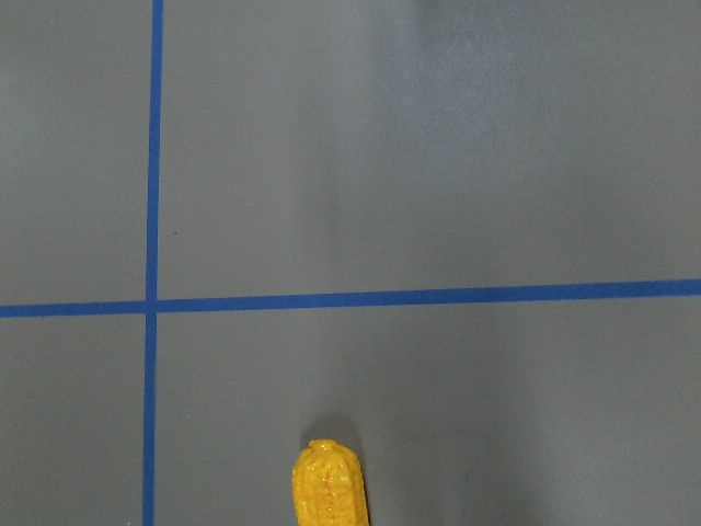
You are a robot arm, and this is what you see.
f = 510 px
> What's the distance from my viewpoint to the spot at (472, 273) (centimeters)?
It's roughly 34.2 cm from the lens.
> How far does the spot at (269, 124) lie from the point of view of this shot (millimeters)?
Roughly 386 mm.
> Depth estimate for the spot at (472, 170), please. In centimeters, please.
I'd estimate 34.8 cm.
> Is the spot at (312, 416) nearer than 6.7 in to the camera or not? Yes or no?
no
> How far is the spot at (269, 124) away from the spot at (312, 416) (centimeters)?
I'd say 22.0 cm.
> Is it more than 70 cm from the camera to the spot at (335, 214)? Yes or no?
no
